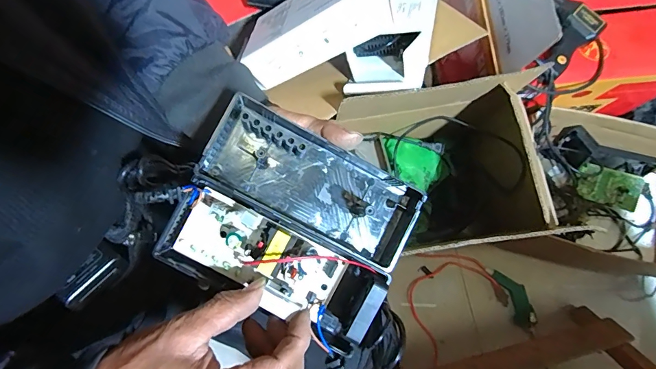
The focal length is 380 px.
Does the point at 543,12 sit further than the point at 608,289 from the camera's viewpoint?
No

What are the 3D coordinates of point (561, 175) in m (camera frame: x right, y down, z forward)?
(0.531, -0.021, 0.871)

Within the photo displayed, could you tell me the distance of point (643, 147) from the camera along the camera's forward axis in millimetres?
785

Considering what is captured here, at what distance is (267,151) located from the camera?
1.073ft

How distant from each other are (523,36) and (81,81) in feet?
2.06

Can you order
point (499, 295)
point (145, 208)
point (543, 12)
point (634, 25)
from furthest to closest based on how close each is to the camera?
point (499, 295), point (634, 25), point (543, 12), point (145, 208)

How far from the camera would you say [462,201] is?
0.80 metres

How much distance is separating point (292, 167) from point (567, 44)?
0.59m

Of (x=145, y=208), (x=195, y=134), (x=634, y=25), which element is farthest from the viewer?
(x=634, y=25)

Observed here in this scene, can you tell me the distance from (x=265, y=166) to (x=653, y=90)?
2.703 ft

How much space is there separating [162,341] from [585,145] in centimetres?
82.4

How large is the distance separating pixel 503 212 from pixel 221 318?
2.097 ft

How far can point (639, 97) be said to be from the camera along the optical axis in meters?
0.79

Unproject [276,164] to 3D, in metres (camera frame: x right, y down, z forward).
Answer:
(-0.044, -0.017, 0.329)

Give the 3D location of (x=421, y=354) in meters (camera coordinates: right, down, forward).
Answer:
(0.197, 0.357, 0.807)

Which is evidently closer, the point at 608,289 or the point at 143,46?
the point at 143,46

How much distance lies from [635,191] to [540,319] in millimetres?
343

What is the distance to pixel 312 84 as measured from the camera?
62.2 cm

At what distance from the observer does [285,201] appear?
32.9 cm

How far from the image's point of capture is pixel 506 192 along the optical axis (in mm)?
746

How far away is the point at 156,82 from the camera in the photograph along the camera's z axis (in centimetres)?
33.3

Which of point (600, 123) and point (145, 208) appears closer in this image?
point (145, 208)

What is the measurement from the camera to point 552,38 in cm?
56.2
